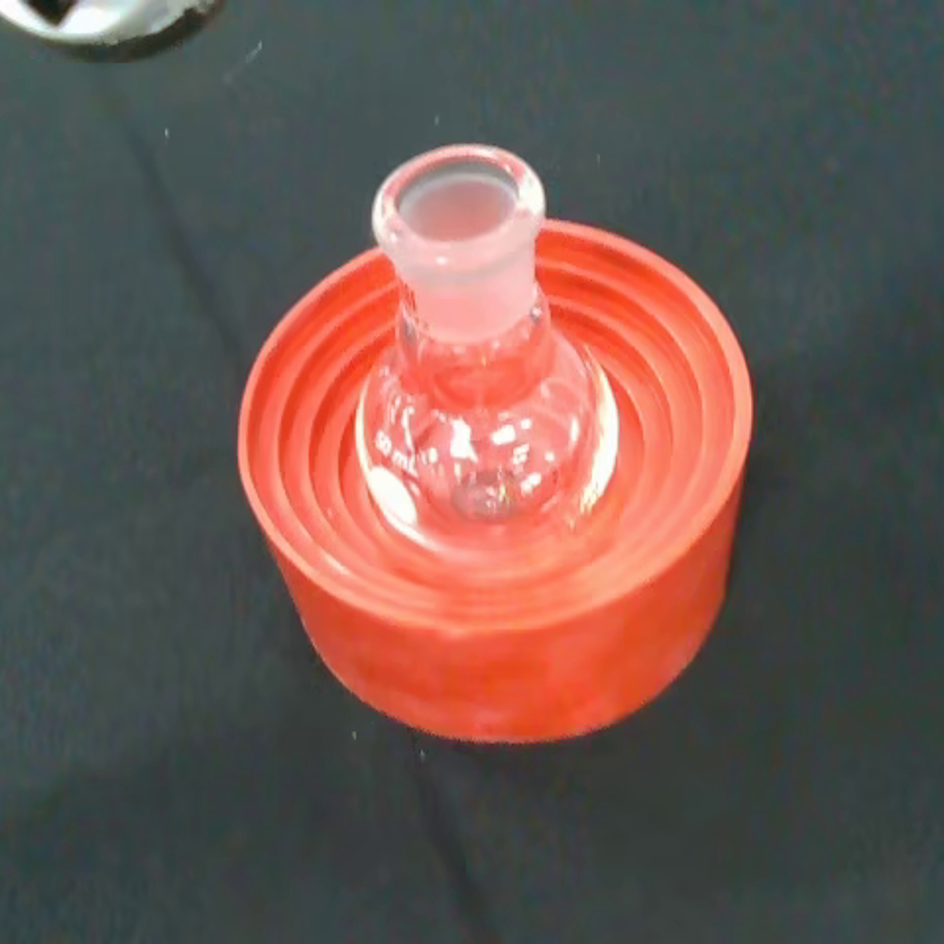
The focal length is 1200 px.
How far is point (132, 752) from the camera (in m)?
0.250
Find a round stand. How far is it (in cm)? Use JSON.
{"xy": [543, 649], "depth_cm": 20.4}
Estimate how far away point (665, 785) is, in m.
0.227
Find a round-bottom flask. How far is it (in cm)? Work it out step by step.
Pixel: (486, 423)
Endpoints: (405, 166), (521, 542)
Apparent span = sqrt((521 - 405)^2 + (542 - 166)^2) = 393 px
Actual span: about 7.2 cm
Distance = focal length * actual span / apparent span = 1200 * 7.2 / 393 = 22.0 cm
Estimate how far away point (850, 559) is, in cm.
24.8
